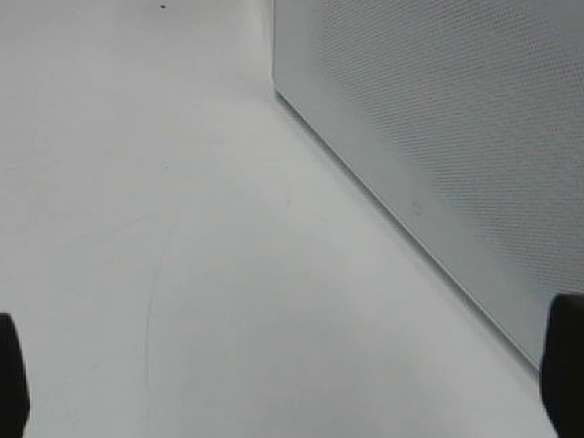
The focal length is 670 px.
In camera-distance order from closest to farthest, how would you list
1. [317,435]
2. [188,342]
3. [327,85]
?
[317,435] < [188,342] < [327,85]

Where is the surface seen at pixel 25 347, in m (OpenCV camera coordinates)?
(-0.158, 0.076, 0.400)

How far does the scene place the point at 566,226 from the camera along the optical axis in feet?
1.066

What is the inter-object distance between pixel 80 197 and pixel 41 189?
0.030 meters

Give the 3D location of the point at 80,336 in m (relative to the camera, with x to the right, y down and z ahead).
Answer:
(-0.127, 0.071, 0.406)

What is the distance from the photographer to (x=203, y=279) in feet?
1.429

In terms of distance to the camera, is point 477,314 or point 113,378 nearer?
point 113,378

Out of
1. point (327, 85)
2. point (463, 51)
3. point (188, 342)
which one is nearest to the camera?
point (463, 51)

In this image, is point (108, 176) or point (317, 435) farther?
point (108, 176)

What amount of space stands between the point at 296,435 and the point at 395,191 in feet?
0.574

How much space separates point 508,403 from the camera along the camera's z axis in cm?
38.7

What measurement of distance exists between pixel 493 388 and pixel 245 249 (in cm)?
17.6

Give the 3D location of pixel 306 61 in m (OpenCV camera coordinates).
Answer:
(0.011, -0.115, 0.487)

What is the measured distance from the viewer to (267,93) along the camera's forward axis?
558 millimetres

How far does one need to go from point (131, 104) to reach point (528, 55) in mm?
338

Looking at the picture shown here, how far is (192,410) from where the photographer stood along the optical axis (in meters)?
0.379

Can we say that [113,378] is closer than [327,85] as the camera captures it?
Yes

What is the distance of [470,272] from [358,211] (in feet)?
0.308

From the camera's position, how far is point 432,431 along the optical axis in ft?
1.231

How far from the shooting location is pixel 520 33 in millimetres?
303

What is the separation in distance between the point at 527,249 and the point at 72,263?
28.0cm

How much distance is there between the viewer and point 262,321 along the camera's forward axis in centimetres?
41.6

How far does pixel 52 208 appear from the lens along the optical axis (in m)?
0.470
